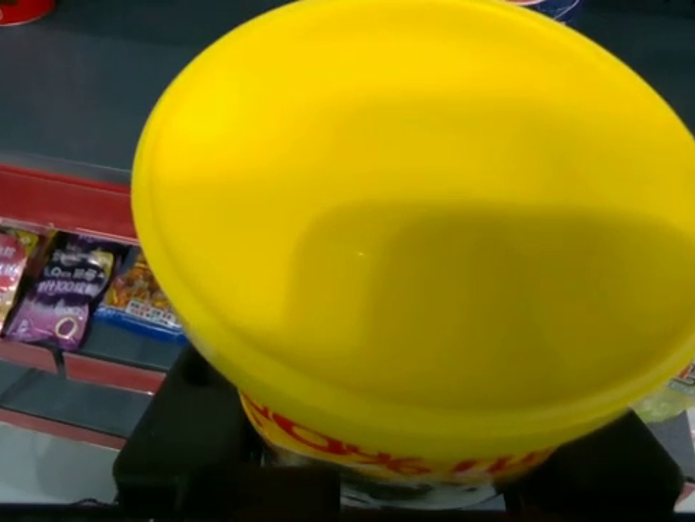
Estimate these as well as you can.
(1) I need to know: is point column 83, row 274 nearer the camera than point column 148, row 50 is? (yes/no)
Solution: No
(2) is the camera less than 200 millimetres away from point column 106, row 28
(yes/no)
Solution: No
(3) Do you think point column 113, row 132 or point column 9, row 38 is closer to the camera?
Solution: point column 113, row 132
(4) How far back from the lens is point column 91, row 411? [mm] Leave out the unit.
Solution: 981
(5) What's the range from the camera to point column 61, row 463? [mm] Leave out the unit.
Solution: 992
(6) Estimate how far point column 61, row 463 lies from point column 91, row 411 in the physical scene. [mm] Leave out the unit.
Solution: 138
